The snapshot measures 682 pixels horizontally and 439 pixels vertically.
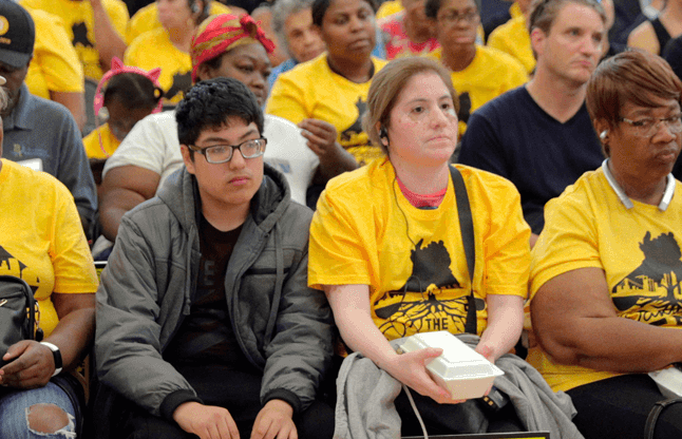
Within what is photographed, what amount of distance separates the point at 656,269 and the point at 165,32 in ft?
10.5

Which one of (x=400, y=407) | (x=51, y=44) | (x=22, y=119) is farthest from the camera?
(x=51, y=44)

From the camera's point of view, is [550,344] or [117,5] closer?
[550,344]

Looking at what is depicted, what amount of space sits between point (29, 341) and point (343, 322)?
70 centimetres

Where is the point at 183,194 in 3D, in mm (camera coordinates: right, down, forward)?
(-375, -59, 3118)

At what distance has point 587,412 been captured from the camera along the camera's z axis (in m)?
3.06

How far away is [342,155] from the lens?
13.1 ft

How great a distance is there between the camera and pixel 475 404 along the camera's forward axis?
9.62 ft

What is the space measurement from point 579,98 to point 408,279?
1.17 m

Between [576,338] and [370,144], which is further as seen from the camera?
[370,144]

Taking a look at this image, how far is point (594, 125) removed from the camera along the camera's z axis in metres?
3.25

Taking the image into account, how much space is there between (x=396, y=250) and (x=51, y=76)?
93.1 inches

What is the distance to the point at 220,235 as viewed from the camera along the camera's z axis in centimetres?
314

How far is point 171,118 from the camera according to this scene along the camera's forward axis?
13.1 feet

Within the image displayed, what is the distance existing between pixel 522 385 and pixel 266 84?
1858 millimetres

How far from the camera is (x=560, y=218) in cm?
317

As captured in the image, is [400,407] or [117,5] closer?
[400,407]

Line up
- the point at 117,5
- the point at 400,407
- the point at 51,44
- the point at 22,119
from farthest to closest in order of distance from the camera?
the point at 117,5 > the point at 51,44 > the point at 22,119 > the point at 400,407

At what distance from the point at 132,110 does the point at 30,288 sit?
155 centimetres

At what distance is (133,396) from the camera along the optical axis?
286 centimetres

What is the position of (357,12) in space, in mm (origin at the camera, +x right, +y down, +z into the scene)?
(55, -702, 4458)

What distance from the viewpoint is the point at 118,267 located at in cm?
303

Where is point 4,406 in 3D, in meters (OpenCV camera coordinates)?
(-0.73, 0.41, 2.85)
